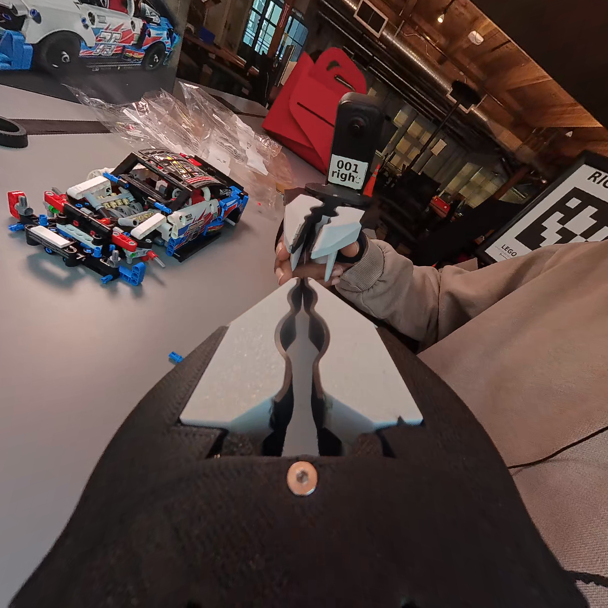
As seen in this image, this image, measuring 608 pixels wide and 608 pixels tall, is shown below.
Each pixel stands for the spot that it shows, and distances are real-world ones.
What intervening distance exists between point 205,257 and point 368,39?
705.3 centimetres

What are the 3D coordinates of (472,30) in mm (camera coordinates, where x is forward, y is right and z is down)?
(4233, 2803, -4537)

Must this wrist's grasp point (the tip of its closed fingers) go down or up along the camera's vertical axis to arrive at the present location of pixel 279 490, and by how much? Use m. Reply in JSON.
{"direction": "down", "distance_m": 0.050}

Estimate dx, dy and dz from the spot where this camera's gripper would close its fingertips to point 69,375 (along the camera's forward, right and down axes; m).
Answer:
(0.016, -0.155, 0.061)

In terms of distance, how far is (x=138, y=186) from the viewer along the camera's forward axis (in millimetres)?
265

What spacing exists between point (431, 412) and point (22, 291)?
27.3 cm

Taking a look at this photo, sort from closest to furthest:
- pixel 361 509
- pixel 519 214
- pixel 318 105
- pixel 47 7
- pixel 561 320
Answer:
pixel 361 509, pixel 561 320, pixel 47 7, pixel 519 214, pixel 318 105

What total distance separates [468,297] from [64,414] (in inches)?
17.02

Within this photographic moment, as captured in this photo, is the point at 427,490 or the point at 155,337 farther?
the point at 155,337

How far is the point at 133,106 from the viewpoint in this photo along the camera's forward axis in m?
0.432

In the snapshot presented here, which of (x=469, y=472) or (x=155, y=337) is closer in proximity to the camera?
(x=469, y=472)

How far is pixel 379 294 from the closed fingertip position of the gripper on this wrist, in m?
0.231

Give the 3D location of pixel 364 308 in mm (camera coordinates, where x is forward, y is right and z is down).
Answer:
(374, 89, 7)

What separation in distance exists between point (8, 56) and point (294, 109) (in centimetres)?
68.7

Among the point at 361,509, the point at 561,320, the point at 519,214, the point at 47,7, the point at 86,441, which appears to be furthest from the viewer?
the point at 519,214

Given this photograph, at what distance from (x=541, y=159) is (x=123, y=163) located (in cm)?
721.4

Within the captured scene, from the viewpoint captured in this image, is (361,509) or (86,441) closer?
(361,509)

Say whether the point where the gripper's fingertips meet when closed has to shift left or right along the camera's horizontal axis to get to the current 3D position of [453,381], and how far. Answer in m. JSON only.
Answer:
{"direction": "right", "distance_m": 0.171}

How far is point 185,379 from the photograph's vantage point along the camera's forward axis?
2.96 inches

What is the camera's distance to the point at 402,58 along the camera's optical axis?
499.8 centimetres

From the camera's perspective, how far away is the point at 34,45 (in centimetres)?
35.1

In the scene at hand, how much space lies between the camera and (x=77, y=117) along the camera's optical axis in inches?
15.64

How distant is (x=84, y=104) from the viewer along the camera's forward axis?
40.0 cm

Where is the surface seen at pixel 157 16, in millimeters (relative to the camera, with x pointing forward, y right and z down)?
(432, -249, -488)

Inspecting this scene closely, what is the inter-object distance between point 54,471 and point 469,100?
14.552 feet

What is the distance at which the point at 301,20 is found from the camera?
4860 millimetres

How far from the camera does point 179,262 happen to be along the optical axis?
0.294 metres
